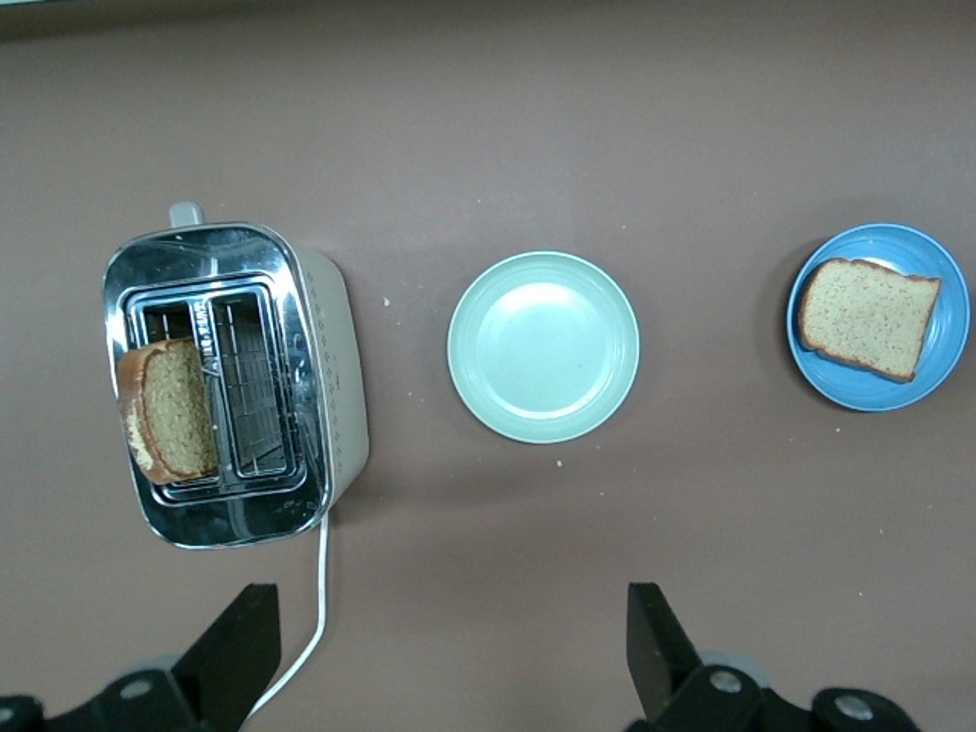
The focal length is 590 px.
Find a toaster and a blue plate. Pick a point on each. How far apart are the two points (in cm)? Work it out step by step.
Toaster: at (260, 301), depth ≈ 43.9 cm
Blue plate: at (900, 247), depth ≈ 62.5 cm
Difference across the image ≈ 61.4 cm
Depth difference = 62.5 - 43.9 = 18.6 cm
Total distance = √(difference across the image² + depth difference²) = √(61.4² + 18.6²) = 64.2 cm
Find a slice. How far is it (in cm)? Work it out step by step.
Pixel: (168, 423)
Edges: (152, 344), (178, 480)
Apparent size = √((178 - 152)² + (480 - 344)²) = 138 px
Actual size ≈ 10.0 cm
Depth = focal length × actual size / apparent size = 590 × 10.0 / 138 = 42.8 cm
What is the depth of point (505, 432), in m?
0.62
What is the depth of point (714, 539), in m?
0.65
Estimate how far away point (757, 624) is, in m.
0.66
